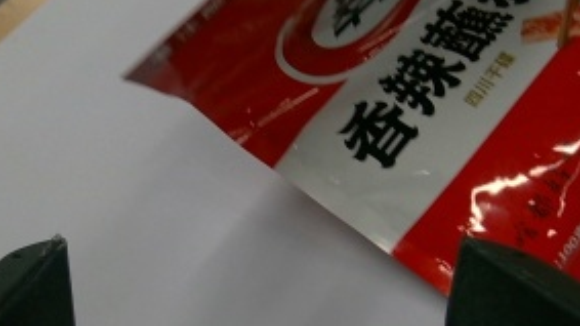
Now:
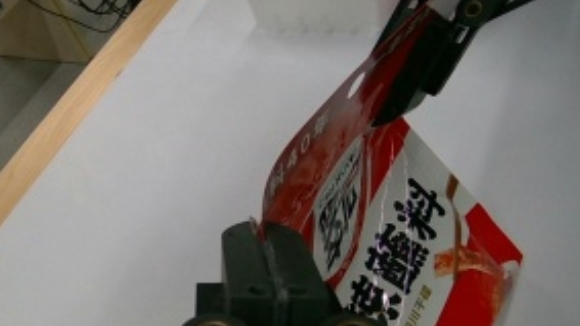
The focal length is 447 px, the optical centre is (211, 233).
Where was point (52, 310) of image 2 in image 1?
[88, 88]
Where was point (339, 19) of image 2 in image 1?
out of view
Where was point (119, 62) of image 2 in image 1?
out of view
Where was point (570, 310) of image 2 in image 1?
out of view
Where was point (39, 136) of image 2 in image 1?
out of view
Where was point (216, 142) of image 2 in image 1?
out of view
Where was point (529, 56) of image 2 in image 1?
out of view
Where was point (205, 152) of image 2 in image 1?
out of view
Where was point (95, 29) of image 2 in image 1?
out of view
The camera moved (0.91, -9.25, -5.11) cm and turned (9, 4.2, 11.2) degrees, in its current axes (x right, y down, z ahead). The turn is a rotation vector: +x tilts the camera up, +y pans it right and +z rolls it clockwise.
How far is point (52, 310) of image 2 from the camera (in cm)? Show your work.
In image 1: (88, 88)
Lens distortion: small
Corrected for the turn = (88, 88) rotated by (-9, -4.2, -11.2) degrees = (38, 189)
Shift in y = 189 - 310 = -121 px
Pixels from centre = 189 - 233 = -44 px
Depth = (focal length × move down - pixels from centre × move ahead) / shift = (447 × (-9.25) - (-44) × (-5.11)) / (-121) = (-4134.75 - 224.84) / (-121) = -4359.59 / (-121) = 36.0 cm
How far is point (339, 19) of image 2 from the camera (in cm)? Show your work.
In image 1: out of view, so can't triangulate
Depth ≈ 41.6 cm
